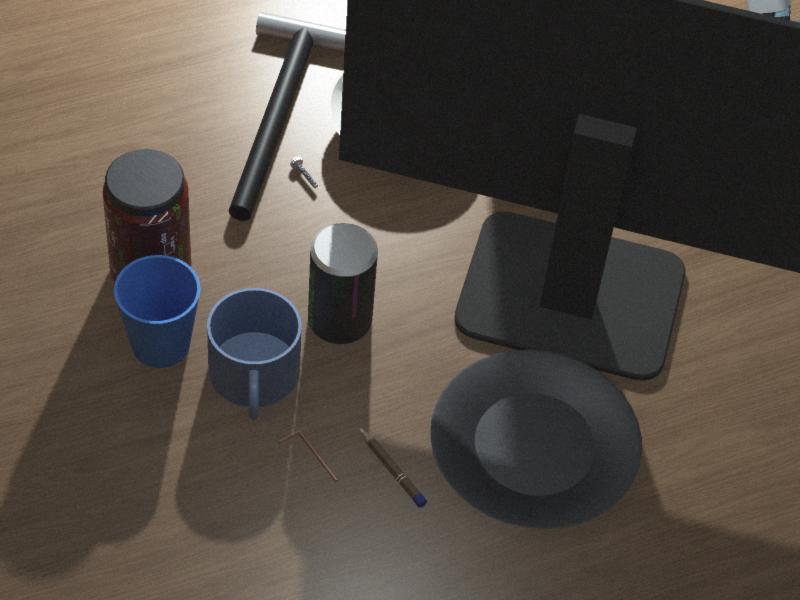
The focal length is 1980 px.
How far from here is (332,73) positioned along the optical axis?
2236mm

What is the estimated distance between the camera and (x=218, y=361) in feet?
6.307

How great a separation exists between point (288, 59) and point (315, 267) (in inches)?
14.60

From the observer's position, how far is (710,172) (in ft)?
6.100

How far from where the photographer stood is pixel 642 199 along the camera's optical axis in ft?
6.279

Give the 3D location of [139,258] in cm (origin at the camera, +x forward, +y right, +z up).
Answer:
(196.5, -25.8, 4.1)

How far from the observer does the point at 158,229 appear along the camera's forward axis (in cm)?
193.2

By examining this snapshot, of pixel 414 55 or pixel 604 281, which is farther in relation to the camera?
pixel 604 281

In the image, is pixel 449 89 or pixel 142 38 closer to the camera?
pixel 449 89

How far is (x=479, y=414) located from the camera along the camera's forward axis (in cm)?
196.6

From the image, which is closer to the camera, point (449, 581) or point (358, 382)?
point (449, 581)

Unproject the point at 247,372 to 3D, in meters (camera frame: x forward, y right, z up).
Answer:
(1.913, -0.147, -0.070)

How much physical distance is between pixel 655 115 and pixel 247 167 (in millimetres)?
496

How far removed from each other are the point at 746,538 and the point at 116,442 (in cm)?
61.6

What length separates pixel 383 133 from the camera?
1939 mm

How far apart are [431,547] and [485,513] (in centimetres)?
6.1

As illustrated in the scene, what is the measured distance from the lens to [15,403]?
1.947 meters
